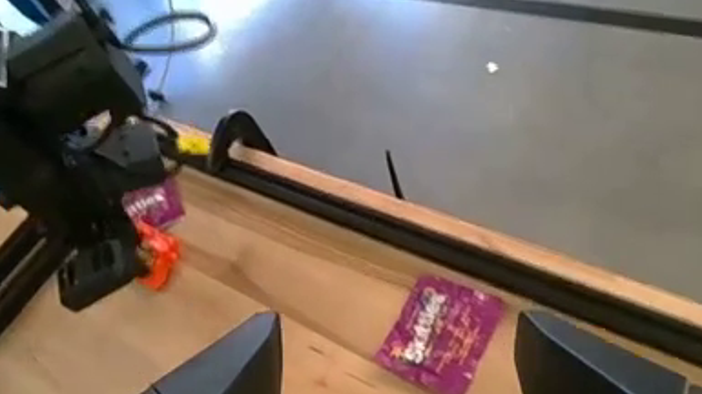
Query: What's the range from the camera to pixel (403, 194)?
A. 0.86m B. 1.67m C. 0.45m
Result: B. 1.67m
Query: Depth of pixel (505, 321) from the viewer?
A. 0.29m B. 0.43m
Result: B. 0.43m
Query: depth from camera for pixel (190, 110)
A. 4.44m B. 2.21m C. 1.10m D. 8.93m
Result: B. 2.21m
